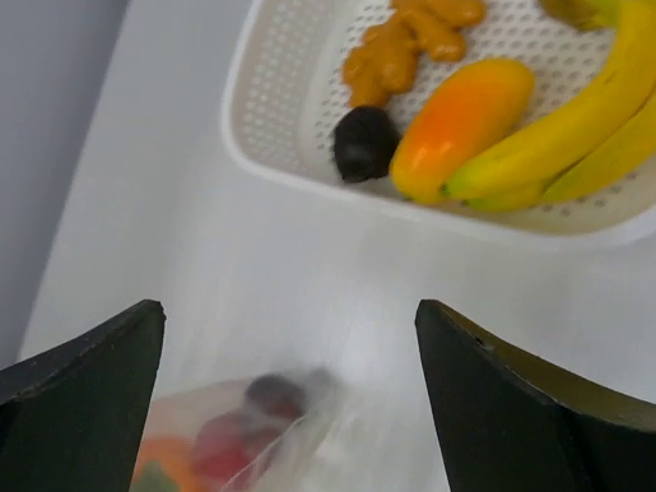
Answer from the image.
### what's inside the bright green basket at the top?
The basket is white, not green, and it holds bananas, an orange-yellow fruit, a ginger-like root and a dark round item.

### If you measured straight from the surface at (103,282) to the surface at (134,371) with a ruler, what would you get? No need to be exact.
56cm

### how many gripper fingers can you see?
Two gripper fingers are visible.

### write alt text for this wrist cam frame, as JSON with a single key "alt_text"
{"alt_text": "Two dark gripper fingers above a white surface, with a basket of produce at the top and a clear bag at the bottom"}

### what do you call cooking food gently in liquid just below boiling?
simmering

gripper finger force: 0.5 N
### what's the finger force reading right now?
0.5 N

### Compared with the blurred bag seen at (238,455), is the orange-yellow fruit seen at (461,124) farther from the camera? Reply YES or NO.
NO

